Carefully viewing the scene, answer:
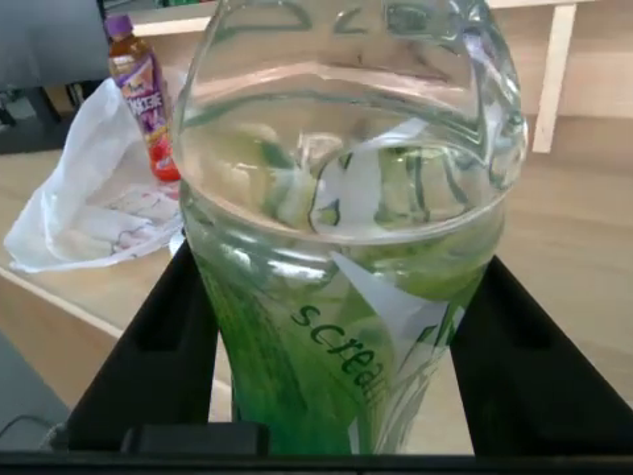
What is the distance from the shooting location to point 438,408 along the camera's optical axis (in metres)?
0.29

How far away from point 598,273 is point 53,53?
3.042 ft

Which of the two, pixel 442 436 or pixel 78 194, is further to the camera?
pixel 78 194

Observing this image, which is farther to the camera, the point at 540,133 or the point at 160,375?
the point at 540,133

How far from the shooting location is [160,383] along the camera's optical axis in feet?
0.24

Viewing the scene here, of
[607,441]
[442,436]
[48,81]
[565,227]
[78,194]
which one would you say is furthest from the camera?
[48,81]

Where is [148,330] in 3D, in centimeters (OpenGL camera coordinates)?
(-3.4, -1.9, -8.5)

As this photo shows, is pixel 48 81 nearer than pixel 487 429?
No

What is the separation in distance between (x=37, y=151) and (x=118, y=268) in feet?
1.76

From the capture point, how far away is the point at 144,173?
0.65m

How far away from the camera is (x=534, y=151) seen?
50.8 cm

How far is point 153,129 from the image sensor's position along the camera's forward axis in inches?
22.66

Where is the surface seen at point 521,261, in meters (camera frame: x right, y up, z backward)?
(0.178, -0.021, -0.385)

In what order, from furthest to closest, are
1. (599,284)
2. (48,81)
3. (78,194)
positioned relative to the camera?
1. (48,81)
2. (78,194)
3. (599,284)

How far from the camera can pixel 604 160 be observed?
0.47 metres

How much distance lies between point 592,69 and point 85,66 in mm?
810

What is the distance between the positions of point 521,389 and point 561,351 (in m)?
0.01

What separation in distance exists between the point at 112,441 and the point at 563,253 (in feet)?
1.32

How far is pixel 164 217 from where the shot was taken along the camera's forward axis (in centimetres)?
54.1

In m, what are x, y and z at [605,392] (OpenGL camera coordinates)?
(0.047, -0.025, -0.073)

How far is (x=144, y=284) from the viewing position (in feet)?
1.47

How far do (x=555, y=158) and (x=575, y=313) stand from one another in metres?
0.23

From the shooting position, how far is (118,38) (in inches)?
20.33
